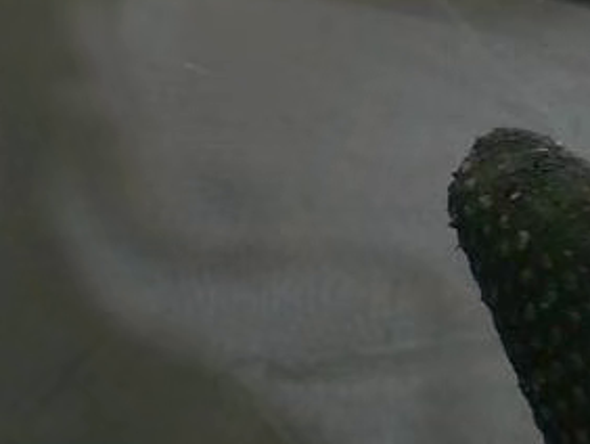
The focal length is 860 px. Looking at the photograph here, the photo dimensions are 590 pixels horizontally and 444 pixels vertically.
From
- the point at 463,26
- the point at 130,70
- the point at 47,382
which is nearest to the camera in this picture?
the point at 47,382

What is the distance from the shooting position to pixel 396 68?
0.264 meters

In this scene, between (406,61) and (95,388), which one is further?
(406,61)

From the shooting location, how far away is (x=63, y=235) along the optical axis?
0.188 m

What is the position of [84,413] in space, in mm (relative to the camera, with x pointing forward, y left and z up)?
(167, 41, -38)

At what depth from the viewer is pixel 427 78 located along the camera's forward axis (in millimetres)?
267

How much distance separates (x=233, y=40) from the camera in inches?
9.50

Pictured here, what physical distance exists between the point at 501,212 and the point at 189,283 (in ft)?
0.356

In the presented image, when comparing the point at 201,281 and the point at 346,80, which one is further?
the point at 346,80

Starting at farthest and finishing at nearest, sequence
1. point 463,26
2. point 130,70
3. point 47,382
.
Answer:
point 463,26, point 130,70, point 47,382

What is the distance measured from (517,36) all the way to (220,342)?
168 mm

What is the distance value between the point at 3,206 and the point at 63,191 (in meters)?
0.015

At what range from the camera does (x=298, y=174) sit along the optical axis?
22.3cm

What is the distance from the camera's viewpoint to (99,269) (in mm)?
187

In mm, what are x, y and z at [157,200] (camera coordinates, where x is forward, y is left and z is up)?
(201, 33, 5)

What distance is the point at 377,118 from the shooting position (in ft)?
0.813

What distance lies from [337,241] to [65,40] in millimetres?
88

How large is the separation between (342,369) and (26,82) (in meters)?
0.103

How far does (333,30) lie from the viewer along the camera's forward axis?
0.859ft

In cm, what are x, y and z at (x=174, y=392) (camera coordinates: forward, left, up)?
(17.7, 2.5, -3.5)

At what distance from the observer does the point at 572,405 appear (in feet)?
0.280

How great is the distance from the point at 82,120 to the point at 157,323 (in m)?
0.056
